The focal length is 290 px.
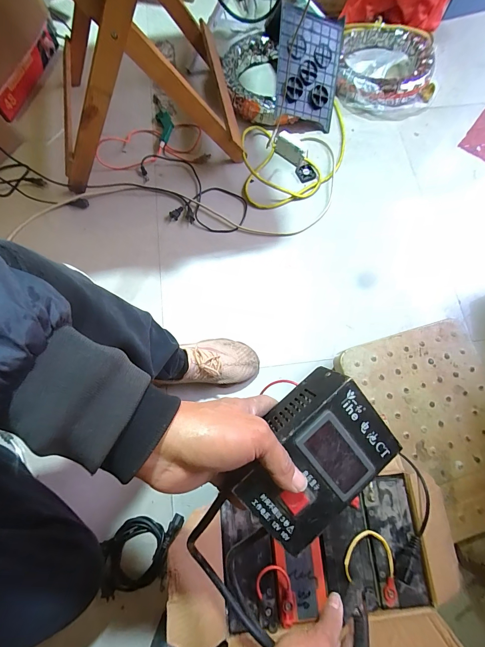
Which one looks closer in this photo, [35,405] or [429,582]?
[35,405]

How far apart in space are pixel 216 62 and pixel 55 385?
1110mm

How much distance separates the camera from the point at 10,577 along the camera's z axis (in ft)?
1.325

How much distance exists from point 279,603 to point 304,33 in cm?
130.8

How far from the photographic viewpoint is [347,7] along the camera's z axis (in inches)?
39.06

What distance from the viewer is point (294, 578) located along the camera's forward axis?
17.69 inches

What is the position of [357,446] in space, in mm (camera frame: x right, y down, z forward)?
(107, 114, 271)

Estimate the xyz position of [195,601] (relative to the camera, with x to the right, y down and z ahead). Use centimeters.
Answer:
(-6.4, 38.2, 40.2)

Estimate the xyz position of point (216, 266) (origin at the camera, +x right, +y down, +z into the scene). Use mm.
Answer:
(-73, -162, 833)

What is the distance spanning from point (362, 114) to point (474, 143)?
36.6 cm

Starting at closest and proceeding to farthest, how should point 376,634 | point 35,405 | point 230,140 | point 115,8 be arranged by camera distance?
point 35,405 → point 376,634 → point 115,8 → point 230,140

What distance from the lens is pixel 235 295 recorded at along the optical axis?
0.849m

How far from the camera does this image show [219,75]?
0.897 metres

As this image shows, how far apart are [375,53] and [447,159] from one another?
46.7 centimetres

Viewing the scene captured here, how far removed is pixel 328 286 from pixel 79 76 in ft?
3.243

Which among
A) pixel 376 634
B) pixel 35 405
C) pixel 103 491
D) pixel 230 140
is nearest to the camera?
pixel 35 405

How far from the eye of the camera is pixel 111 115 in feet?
3.977

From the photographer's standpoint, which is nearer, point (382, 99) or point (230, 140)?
point (230, 140)

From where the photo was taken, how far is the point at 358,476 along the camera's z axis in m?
0.270

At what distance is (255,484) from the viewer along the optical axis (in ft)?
0.832

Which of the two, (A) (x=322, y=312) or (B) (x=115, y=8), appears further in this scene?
(A) (x=322, y=312)

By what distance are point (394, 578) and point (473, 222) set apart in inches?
36.91

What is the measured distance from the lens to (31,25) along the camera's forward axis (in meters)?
0.870
